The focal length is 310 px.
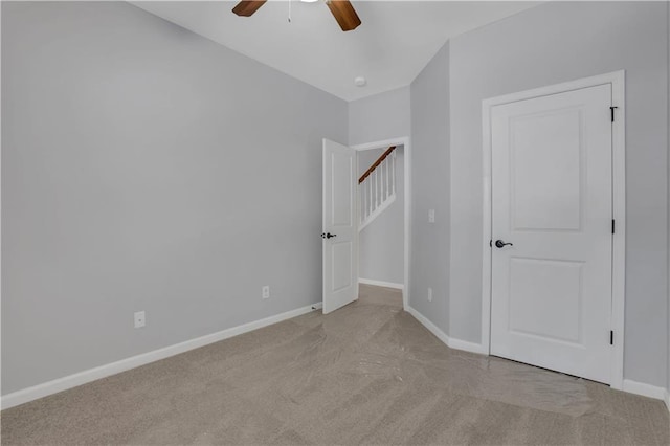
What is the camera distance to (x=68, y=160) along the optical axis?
2.05 meters

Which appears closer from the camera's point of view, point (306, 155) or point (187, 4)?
point (187, 4)

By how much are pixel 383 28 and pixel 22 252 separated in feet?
9.82

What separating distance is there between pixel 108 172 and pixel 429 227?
2788 millimetres

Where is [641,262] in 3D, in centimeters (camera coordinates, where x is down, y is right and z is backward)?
(25, 196, -200)

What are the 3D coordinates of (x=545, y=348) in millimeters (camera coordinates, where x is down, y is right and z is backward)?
(938, 1581, -2346)

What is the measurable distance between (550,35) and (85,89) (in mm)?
3292

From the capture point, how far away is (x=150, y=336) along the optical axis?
8.00 feet

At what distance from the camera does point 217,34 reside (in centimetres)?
269

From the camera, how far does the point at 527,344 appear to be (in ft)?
7.93

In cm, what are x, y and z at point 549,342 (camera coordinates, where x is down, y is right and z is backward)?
(89, 160, -233)

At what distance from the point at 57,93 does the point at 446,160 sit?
115 inches

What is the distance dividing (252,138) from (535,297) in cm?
284

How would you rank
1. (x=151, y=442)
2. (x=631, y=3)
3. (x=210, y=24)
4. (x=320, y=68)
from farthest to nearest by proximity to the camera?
(x=320, y=68) > (x=210, y=24) > (x=631, y=3) > (x=151, y=442)

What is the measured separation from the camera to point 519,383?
2131 mm

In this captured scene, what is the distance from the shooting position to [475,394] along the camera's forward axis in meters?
2.00

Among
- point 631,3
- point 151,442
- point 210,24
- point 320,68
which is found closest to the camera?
point 151,442

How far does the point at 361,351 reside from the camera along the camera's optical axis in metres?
2.65

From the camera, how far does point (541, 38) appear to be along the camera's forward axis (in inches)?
91.1

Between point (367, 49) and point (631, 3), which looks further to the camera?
point (367, 49)

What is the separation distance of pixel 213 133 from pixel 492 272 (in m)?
2.68

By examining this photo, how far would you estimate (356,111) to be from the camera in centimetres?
418

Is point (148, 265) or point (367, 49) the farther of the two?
point (367, 49)
